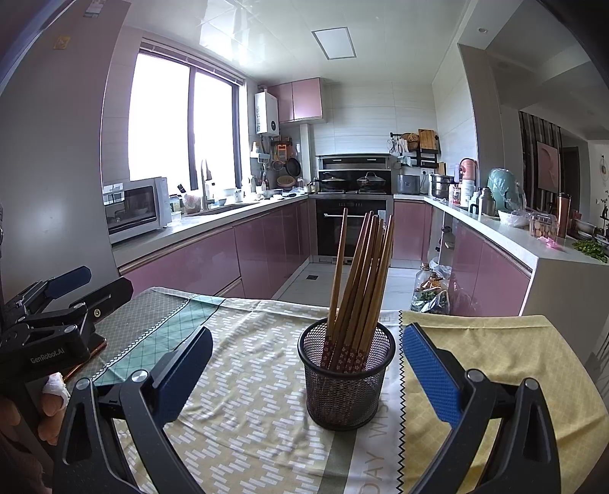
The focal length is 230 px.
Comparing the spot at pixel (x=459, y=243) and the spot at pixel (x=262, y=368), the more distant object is the spot at pixel (x=459, y=243).
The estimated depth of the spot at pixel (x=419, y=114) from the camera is 7 ft.
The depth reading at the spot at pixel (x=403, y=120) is 7 ft.
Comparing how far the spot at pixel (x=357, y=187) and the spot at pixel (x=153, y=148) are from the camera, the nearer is the spot at pixel (x=153, y=148).
